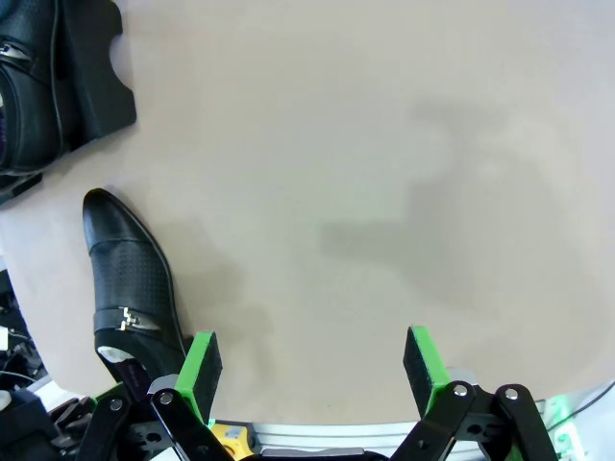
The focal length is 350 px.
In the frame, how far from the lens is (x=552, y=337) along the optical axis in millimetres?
275

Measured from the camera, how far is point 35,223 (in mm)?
439

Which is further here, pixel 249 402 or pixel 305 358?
pixel 249 402

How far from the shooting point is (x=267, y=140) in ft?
1.010

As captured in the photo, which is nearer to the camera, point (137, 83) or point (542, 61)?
point (542, 61)

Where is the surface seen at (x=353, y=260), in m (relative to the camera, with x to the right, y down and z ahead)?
(0.042, 0.022, 0.313)

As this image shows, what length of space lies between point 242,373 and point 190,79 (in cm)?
32.6

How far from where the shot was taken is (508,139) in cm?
25.1

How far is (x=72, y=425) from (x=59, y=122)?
0.264 metres

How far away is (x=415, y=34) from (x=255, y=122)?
164 millimetres

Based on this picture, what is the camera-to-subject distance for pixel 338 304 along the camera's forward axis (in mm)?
327

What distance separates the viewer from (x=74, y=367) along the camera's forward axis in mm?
497

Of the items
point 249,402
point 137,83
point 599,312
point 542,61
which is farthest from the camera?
point 249,402

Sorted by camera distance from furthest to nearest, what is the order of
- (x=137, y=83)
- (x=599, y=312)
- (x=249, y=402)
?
(x=249, y=402) → (x=137, y=83) → (x=599, y=312)

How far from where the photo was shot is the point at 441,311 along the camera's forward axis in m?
0.301

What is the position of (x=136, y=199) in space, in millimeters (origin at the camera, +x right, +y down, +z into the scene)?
(-193, -43, 365)

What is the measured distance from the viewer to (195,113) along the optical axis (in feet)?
1.053

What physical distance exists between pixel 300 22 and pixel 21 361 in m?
2.378

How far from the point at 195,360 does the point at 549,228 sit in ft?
0.965

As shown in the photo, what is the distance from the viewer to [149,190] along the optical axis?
35.7 centimetres

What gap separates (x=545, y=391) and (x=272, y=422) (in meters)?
0.321

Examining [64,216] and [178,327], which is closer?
[178,327]

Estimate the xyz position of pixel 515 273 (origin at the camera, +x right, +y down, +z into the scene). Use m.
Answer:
(0.187, 0.033, 0.274)
